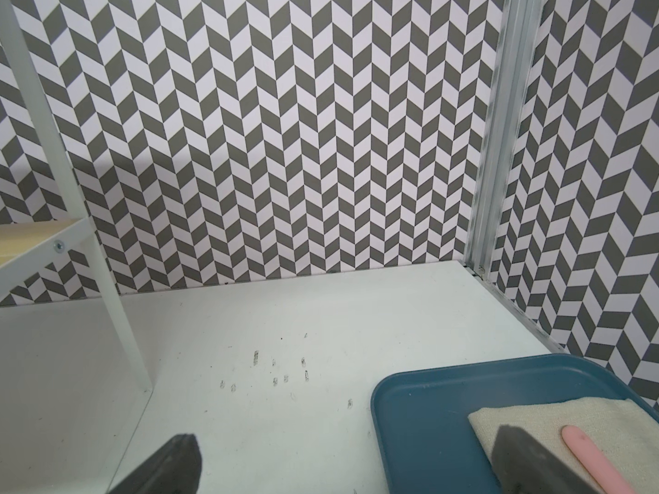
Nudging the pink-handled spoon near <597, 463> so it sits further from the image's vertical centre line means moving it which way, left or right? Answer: right
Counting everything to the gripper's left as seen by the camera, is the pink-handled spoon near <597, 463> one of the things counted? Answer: no
